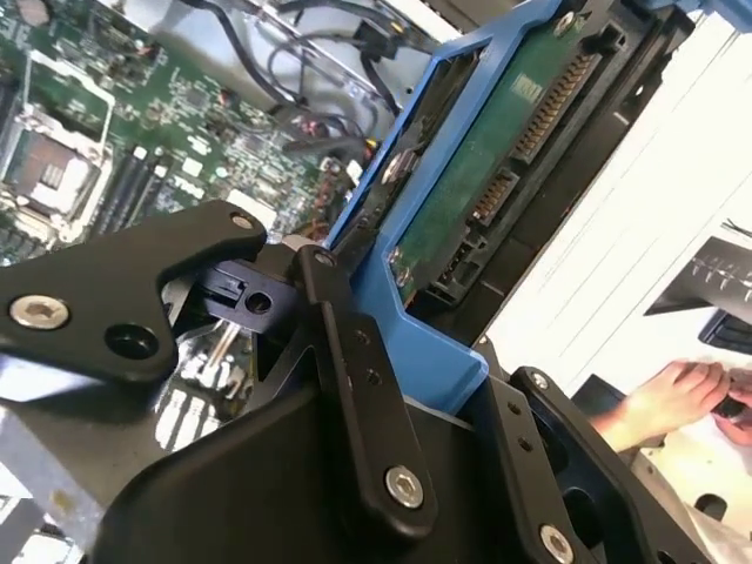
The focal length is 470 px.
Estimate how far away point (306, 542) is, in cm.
6.0
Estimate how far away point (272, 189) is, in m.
0.439
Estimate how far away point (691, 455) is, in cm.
116.4
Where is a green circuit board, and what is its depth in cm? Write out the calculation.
Pixel: (217, 143)
Edge pixels: (113, 166), (188, 59)
Size in the image = sqrt((188 - 113)^2 + (166 - 59)^2) = 131 px
True size: about 11.5 cm
Distance = focal length * true size / size in the image = 470 * 11.5 / 131 = 41.3 cm
